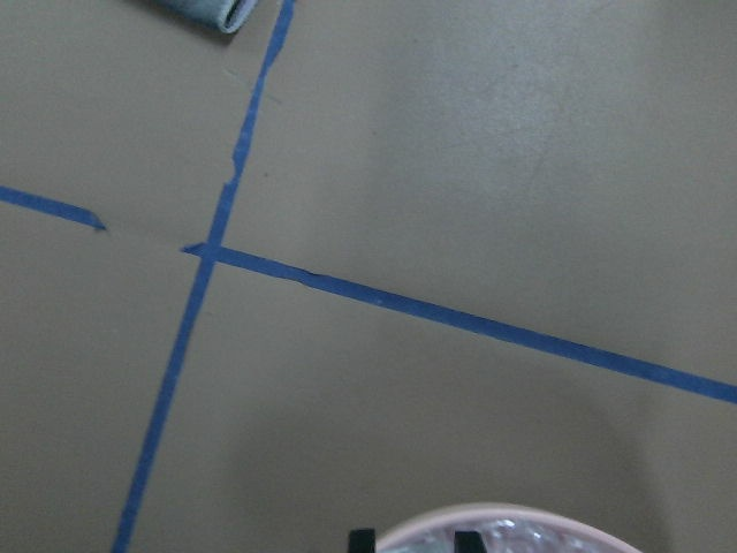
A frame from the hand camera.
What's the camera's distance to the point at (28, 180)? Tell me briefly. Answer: The point at (28, 180) lies at roughly 36.0 centimetres from the camera.
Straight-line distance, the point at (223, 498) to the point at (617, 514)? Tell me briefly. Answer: Straight-line distance, the point at (223, 498) to the point at (617, 514): 23.1 centimetres.
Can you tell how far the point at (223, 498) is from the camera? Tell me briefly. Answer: Measured from the camera, the point at (223, 498) is 32.4 centimetres away.
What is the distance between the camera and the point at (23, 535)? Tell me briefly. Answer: The point at (23, 535) lies at roughly 33.1 centimetres from the camera.
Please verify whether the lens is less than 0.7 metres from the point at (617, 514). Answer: Yes
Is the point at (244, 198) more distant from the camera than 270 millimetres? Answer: Yes
